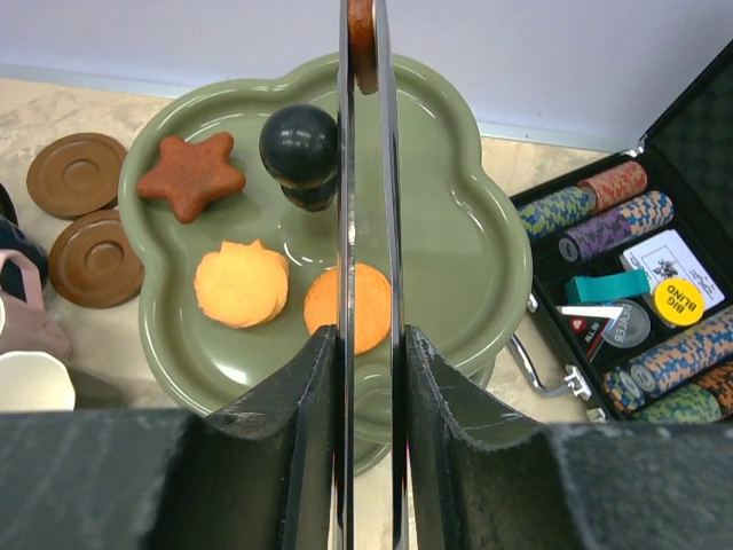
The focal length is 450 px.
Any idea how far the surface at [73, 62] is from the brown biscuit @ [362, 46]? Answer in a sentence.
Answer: As the crow flies, the surface at [73, 62] to the brown biscuit @ [362, 46] is 59.9 centimetres.
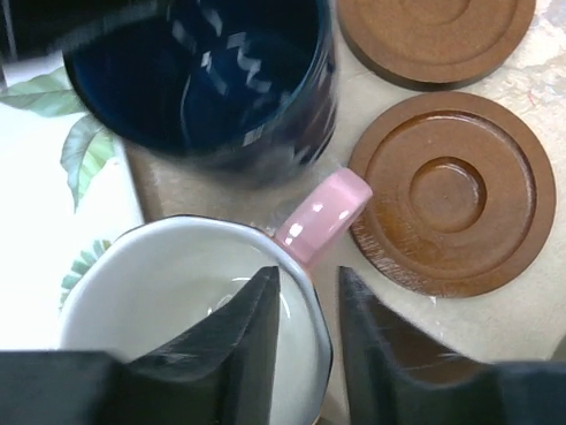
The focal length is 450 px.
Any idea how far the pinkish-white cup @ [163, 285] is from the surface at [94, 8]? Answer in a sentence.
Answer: As the crow flies, the pinkish-white cup @ [163, 285] to the surface at [94, 8] is 9.2 centimetres.
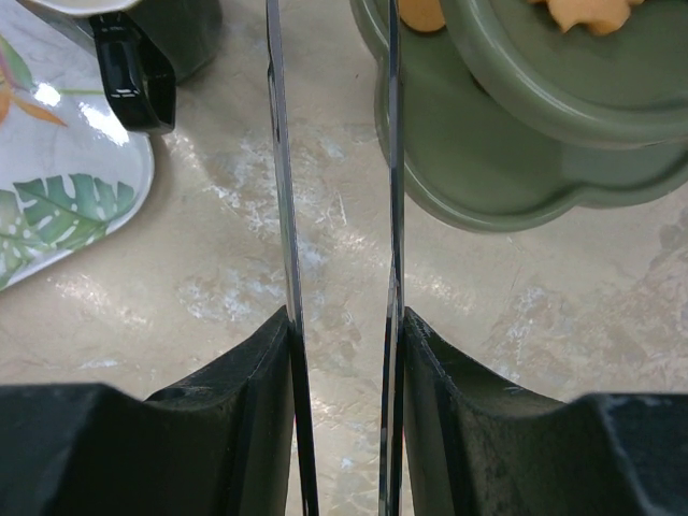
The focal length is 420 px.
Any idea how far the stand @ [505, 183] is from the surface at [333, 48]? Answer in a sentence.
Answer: As the crow flies, the stand @ [505, 183] to the surface at [333, 48] is 14.4 centimetres.
